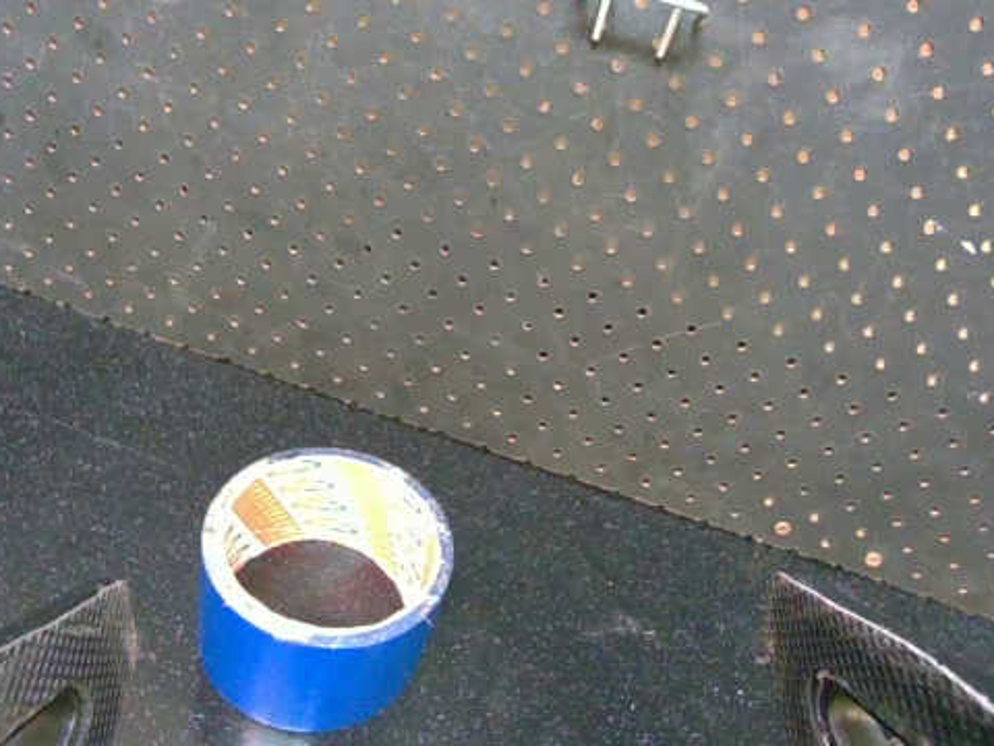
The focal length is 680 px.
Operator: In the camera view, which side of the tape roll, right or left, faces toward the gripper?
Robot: right
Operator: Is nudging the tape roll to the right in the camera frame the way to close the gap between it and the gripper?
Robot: yes
